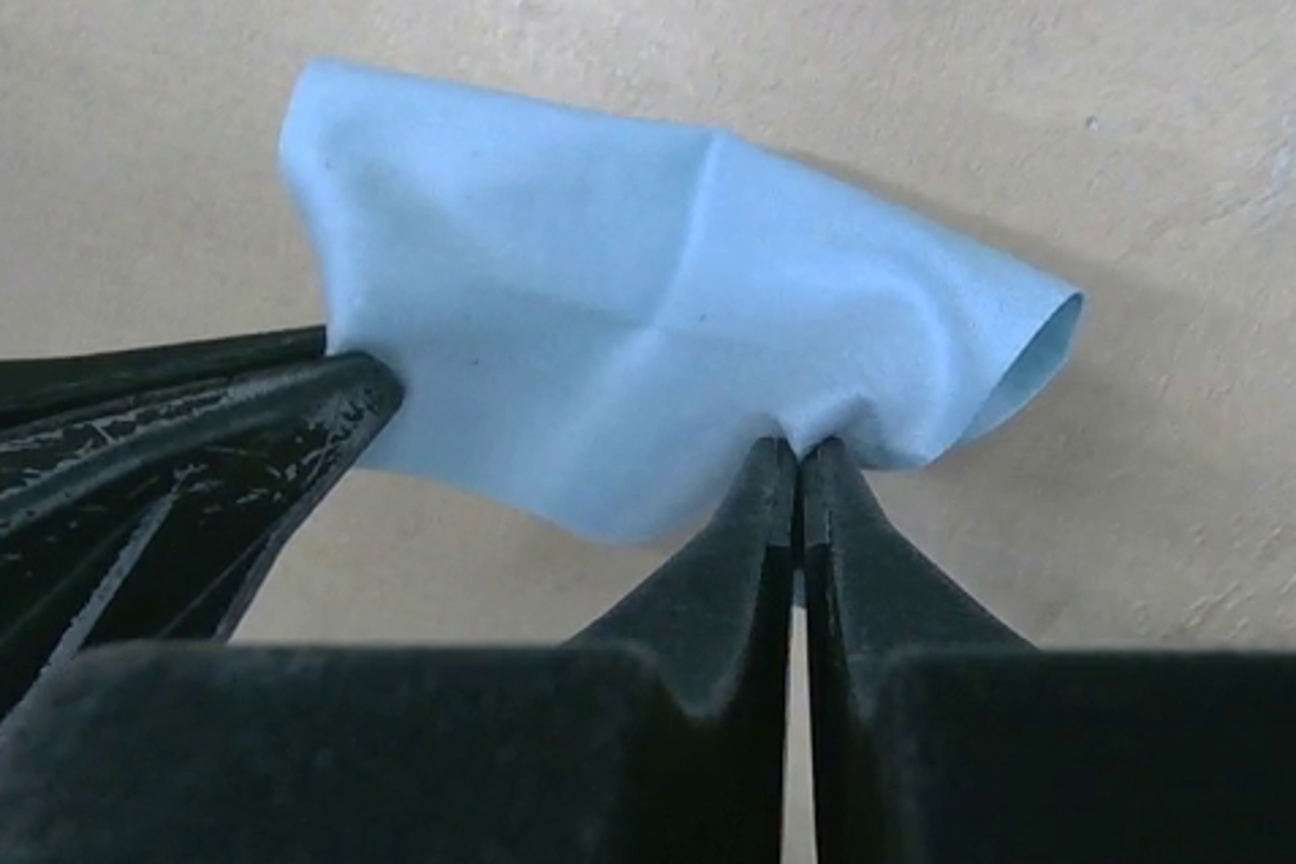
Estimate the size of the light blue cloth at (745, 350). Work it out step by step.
Physical size ≈ 10.8 cm
Edge pixels: (321, 275), (1027, 400)
Size in pixels = √((1027 − 321)² + (400 − 275)²) = 717 px
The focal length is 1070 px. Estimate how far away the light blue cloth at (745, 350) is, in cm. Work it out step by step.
Distance from the camera = focal length × physical size / size in pixels = 1070 × 10.8 / 717 = 16.1 cm
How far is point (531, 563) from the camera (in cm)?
23.1
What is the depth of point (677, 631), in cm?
8.2
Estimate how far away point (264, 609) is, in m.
0.248
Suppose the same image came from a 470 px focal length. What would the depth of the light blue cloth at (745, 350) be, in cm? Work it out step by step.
Distance from the camera = focal length × physical size / size in pixels = 470 × 10.8 / 717 = 7.1 cm
